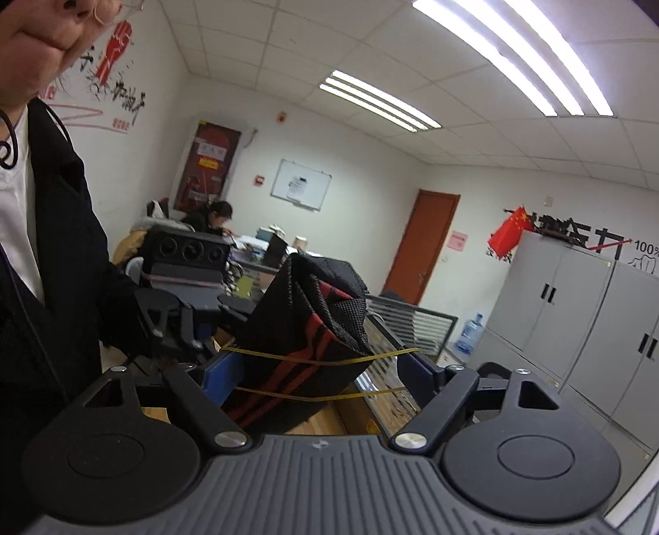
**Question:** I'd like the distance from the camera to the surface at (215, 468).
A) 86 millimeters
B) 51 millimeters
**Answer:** B

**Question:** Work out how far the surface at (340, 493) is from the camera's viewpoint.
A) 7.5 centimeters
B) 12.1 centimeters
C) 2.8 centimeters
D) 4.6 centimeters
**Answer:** D

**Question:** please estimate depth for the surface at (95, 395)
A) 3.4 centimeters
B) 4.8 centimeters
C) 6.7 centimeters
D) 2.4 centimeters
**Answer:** C

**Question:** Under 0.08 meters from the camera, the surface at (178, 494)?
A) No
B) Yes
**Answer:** B

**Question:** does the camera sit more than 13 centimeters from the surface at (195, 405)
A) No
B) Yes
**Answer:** A

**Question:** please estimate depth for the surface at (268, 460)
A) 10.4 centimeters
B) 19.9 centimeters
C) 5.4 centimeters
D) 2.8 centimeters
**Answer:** C

